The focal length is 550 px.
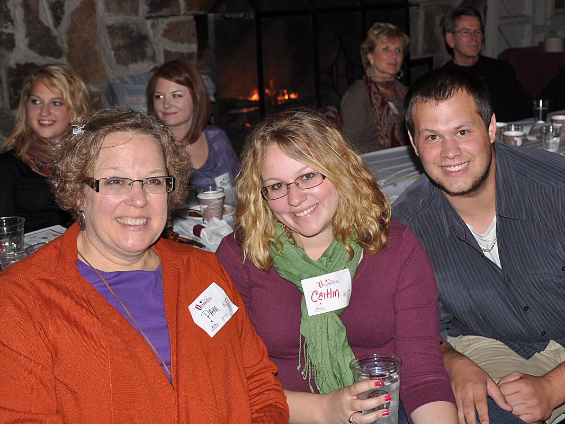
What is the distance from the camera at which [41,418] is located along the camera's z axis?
116 centimetres

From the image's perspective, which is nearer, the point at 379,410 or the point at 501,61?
the point at 379,410

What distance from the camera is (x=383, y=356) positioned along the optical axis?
1.38 metres

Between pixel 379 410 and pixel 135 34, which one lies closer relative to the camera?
pixel 379 410

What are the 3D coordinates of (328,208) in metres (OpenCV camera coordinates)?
(0.13, -0.01, 1.59)

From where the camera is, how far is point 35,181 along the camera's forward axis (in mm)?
2786

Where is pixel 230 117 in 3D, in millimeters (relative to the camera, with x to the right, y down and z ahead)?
(-463, -834, 4830)

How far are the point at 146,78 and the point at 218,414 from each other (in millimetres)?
3365

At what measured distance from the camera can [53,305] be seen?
1251 mm

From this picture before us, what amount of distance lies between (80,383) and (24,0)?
3198mm

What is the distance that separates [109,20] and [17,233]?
2.51 meters

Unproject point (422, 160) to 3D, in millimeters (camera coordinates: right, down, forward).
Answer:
(471, -172, 1840)

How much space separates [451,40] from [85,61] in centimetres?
307

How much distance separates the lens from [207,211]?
240 centimetres

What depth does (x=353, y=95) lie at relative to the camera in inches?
167

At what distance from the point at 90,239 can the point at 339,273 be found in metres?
0.70

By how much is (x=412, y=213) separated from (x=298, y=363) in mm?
651

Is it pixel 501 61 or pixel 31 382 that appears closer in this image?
pixel 31 382

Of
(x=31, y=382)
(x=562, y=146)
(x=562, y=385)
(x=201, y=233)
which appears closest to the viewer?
(x=31, y=382)

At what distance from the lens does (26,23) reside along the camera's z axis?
364 cm

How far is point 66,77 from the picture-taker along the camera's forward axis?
9.74 ft

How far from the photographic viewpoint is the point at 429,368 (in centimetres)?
153

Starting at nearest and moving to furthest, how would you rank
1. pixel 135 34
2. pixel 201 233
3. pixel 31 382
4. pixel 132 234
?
1. pixel 31 382
2. pixel 132 234
3. pixel 201 233
4. pixel 135 34
